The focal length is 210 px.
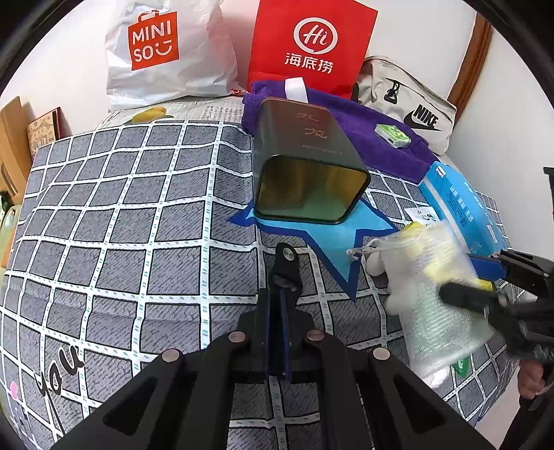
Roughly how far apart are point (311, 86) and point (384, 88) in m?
0.18

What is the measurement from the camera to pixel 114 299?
106mm

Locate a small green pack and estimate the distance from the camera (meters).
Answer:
[393, 136], 0.308 meters

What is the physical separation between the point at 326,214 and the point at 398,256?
0.07m

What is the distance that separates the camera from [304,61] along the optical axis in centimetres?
30.0

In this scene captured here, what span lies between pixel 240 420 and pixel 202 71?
42.0 cm

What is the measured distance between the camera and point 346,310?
13.5 cm

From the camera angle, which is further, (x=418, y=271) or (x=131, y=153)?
(x=131, y=153)

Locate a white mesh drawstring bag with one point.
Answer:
(436, 295)

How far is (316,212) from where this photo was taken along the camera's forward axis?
0.17 meters

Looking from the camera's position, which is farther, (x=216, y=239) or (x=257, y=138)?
(x=257, y=138)

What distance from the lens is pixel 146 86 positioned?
9.31 inches

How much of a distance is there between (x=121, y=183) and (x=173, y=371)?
0.602 ft

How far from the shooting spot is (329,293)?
0.14m

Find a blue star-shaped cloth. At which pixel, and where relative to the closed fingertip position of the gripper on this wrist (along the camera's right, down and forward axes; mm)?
(332, 238), offset (50, -36, 42)

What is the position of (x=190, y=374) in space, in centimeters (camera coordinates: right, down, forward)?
(-3.0, 4.9, 6.3)

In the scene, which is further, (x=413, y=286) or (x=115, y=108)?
(x=115, y=108)

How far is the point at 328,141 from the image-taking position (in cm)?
14.4

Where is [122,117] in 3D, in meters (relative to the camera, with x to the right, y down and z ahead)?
(-0.253, -0.207, 0.246)

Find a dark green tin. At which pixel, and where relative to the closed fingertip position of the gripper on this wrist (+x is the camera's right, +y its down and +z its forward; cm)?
(307,166), offset (2.3, -8.3, 0.0)

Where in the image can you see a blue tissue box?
[463, 208]

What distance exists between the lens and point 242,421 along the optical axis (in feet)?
0.27
